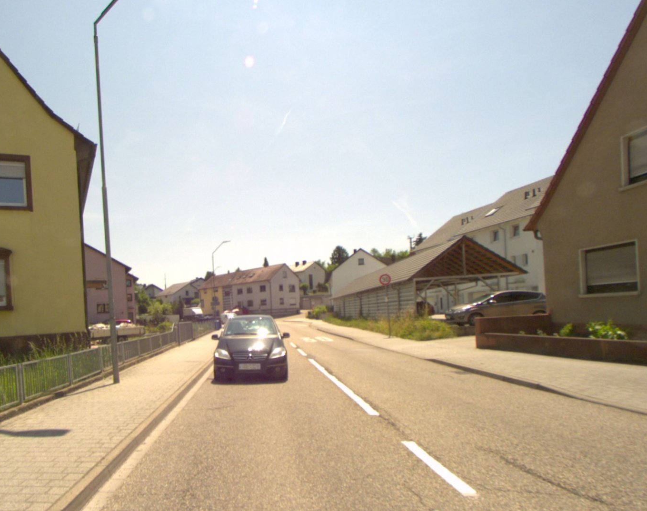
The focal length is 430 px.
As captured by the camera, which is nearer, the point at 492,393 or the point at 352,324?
the point at 492,393

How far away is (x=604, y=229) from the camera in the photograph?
47.4ft

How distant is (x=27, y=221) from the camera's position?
1102 centimetres

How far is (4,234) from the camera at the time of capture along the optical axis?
10.7m

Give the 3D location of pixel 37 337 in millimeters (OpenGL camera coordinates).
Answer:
(-8120, -2215, -10719)

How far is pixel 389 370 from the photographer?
1233cm

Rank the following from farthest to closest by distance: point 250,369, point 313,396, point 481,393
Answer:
point 250,369
point 481,393
point 313,396

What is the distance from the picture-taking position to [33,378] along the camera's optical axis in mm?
6192

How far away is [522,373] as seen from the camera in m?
10.8

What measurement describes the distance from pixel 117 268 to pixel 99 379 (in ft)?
143

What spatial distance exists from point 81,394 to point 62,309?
14.4 feet

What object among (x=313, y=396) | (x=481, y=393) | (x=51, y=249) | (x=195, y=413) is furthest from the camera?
(x=51, y=249)

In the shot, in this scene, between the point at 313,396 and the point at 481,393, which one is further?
the point at 481,393

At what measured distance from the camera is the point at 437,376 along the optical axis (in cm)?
1125

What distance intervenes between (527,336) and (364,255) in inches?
2002

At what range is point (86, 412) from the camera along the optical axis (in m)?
6.32

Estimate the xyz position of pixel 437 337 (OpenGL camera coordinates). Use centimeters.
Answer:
(474, -370, -2029)

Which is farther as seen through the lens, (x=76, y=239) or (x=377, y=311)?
(x=377, y=311)

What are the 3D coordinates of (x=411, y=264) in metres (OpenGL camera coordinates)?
(5.37, -0.79, -31.08)

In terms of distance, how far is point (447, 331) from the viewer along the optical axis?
20.9m

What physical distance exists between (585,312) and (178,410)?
12723 mm

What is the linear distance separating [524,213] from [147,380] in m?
39.5

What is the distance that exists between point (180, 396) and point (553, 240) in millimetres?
13223
